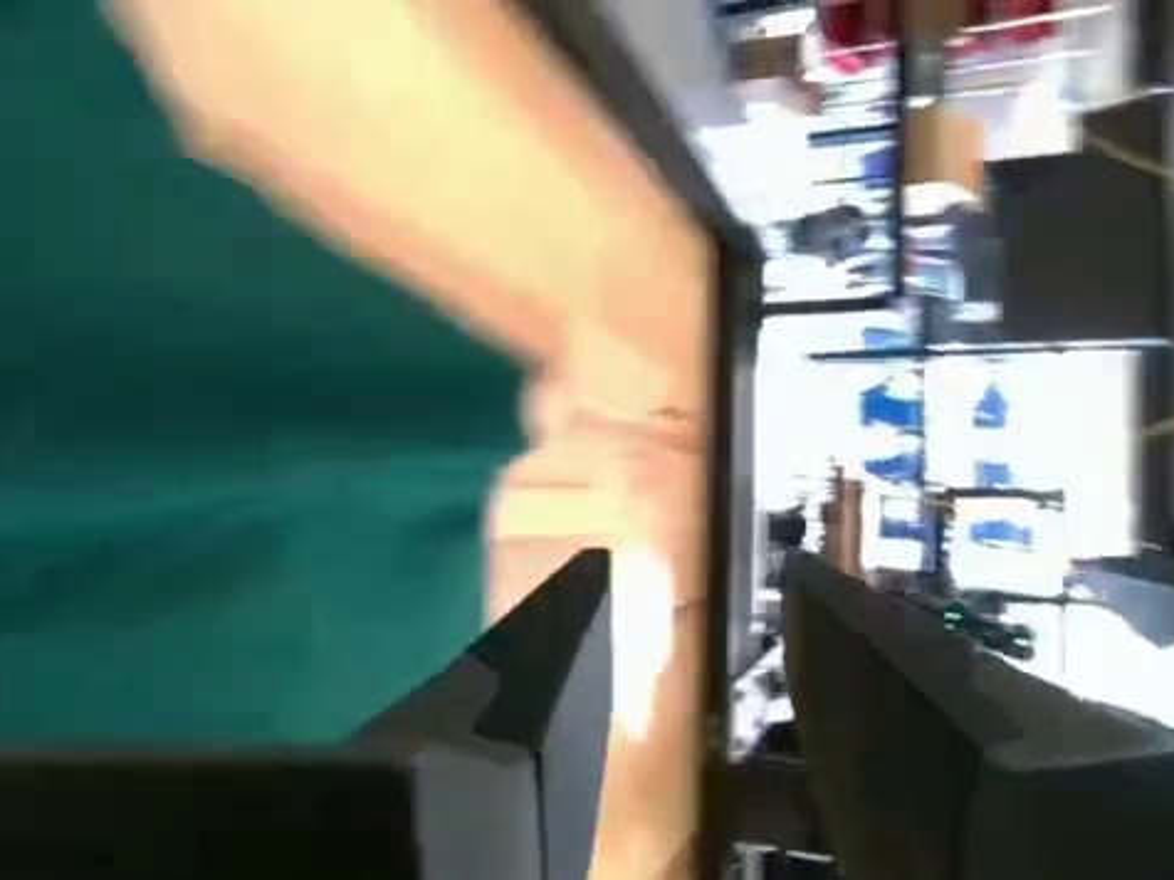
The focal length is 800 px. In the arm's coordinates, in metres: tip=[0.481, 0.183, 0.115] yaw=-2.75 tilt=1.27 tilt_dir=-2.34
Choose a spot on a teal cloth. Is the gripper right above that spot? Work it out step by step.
Teal cloth: at (132, 446)
Going straight down, the gripper lands at: (124, 567)
Error right in the picture ≈ 0.002 m
Error up in the picture ≈ 0.022 m
Picture right, in the arm's axes = (cos(yaw), sin(yaw)) = (cos(-2.75), sin(-2.75)) = (-0.924, -0.382)
Picture up, in the arm's axes = (-sin(yaw), cos(yaw)) = (0.382, -0.924)
Move = error right × picture right + error up × picture up = 0.002 × (-0.924, -0.382) + 0.022 × (0.382, -0.924) = (0.007, -0.021) m
Target = tip + move = (0.481, 0.183) + (0.007, -0.021) = (0.488, 0.162) m
Length of the move = √(0.007² + (-0.021)²) = 0.022 m
Lined up (within 0.02 m)? 0.022 ≥ 0.02, so no
